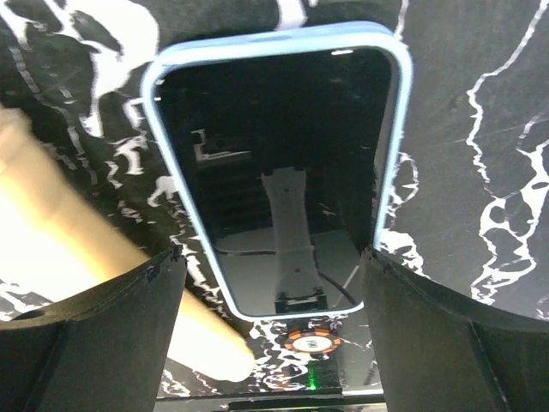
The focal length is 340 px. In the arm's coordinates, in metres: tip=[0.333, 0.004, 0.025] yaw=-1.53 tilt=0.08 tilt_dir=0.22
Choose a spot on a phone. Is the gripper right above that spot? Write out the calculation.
Phone: pixel (277, 126)
Where the gripper would land: (271, 248)
Offset right in the picture ≈ 0.002 m
Offset up in the picture ≈ 0.063 m
Picture right, in the arm's axes = (cos(yaw), sin(yaw)) = (cos(-1.53), sin(-1.53)) = (0.041, -0.999)
Picture up, in the arm's axes = (-sin(yaw), cos(yaw)) = (0.999, 0.041)
Move = offset right · picture right + offset up · picture up = 0.002 · (0.041, -0.999) + 0.063 · (0.999, 0.041) = (0.063, 0.001) m
Target = tip + move = (0.333, 0.004) + (0.063, 0.001) = (0.396, 0.005) m
Length of the move = √(0.063² + 0.001²) = 0.063 m
Lined up (within 0.02 m)? 0.063 ≥ 0.02, so no
